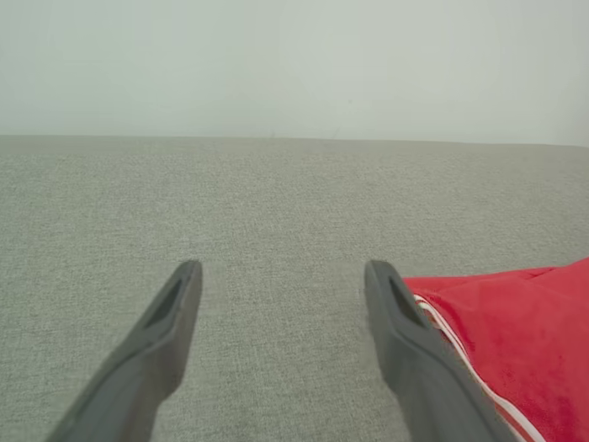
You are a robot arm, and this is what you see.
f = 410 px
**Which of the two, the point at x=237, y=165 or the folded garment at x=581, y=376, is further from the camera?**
The point at x=237, y=165.

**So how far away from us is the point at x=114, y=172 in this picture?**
Approx. 349 millimeters.

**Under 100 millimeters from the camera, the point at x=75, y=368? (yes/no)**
No.

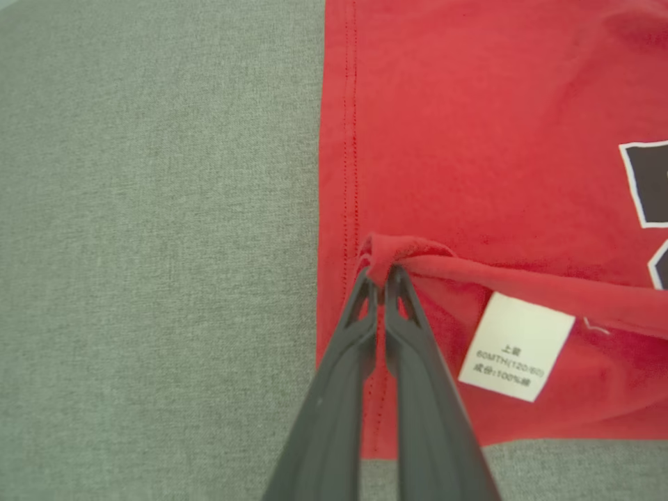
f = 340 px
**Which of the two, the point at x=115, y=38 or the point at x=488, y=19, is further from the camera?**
The point at x=115, y=38.

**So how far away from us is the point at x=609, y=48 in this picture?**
Approx. 151 millimeters.

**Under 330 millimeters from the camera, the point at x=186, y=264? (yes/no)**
Yes.

